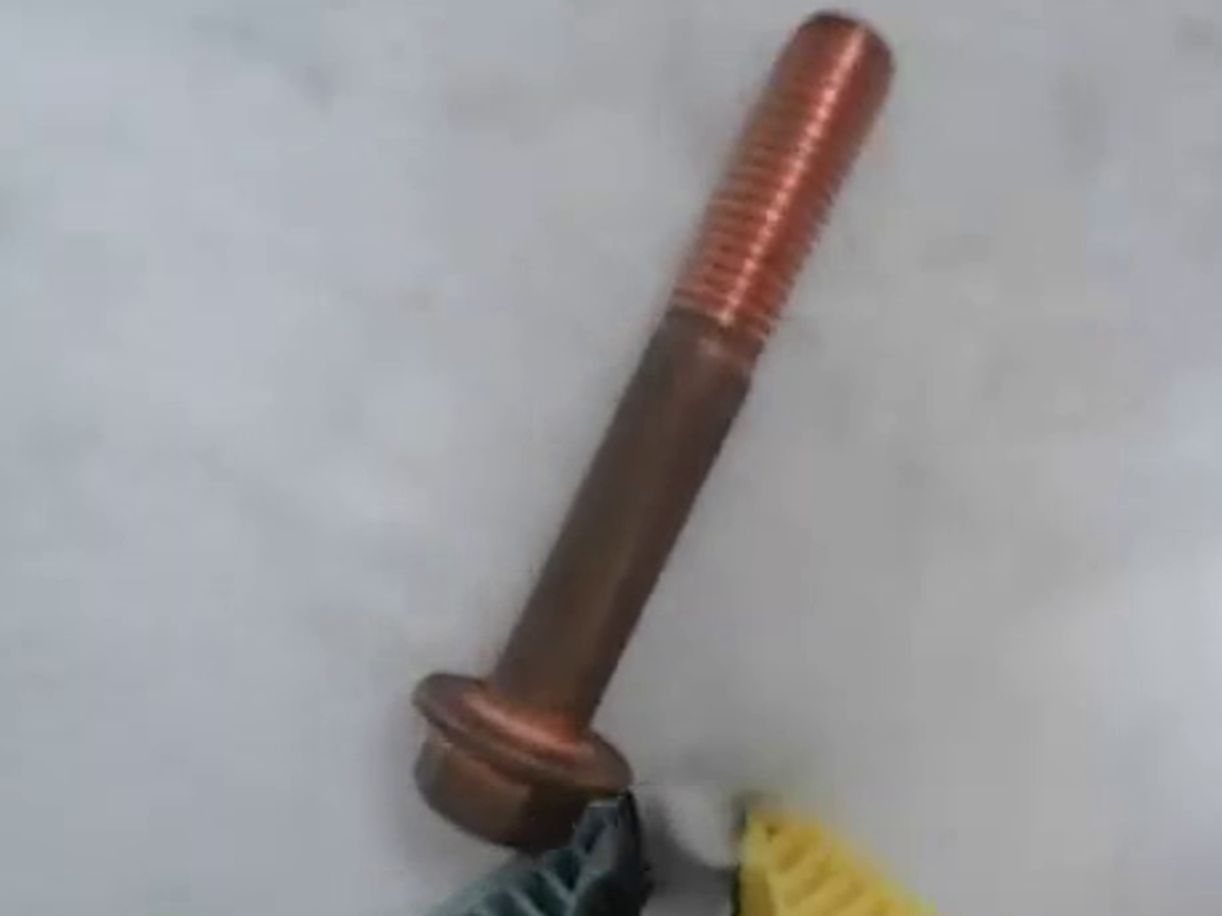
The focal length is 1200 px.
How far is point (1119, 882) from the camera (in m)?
0.133
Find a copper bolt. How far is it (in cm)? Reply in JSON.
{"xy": [653, 456], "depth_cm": 11.5}
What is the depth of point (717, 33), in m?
0.115
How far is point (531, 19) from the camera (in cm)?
11.4
